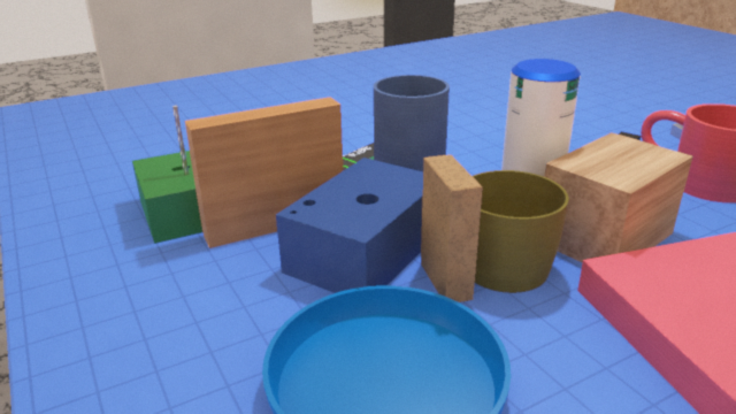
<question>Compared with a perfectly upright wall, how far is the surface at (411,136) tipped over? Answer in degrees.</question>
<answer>0°</answer>
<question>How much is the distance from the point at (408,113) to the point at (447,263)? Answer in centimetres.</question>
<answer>16.9 centimeters</answer>
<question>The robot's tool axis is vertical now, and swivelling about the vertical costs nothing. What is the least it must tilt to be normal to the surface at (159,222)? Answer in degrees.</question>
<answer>90°</answer>
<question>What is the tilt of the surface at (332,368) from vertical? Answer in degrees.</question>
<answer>90°</answer>
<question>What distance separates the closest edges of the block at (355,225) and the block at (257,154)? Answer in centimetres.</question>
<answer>0.9 centimeters</answer>
